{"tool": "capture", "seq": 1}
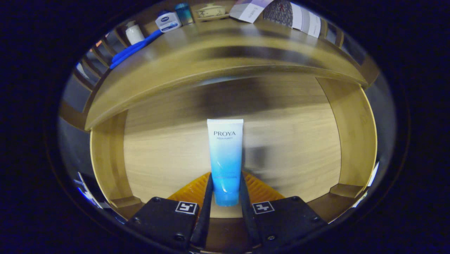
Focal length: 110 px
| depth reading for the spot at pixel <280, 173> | 14.3 cm |
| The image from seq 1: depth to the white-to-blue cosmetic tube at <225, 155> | 11.9 cm |
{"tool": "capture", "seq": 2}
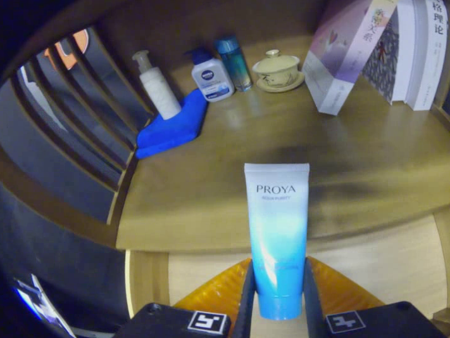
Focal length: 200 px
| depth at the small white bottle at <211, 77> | 34.9 cm |
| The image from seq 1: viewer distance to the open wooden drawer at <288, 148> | 15.1 cm |
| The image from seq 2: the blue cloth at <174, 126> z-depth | 35.8 cm |
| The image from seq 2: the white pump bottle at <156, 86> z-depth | 35.7 cm |
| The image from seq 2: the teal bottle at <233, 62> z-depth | 33.8 cm |
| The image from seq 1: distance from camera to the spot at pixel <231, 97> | 19.3 cm |
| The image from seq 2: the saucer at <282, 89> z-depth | 32.2 cm |
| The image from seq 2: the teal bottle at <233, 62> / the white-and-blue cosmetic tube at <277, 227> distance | 35.1 cm |
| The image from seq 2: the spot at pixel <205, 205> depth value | 24.7 cm |
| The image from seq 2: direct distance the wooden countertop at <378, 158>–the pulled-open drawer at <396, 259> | 17.9 cm |
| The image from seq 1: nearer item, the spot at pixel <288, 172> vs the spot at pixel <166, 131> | The spot at pixel <288, 172> |
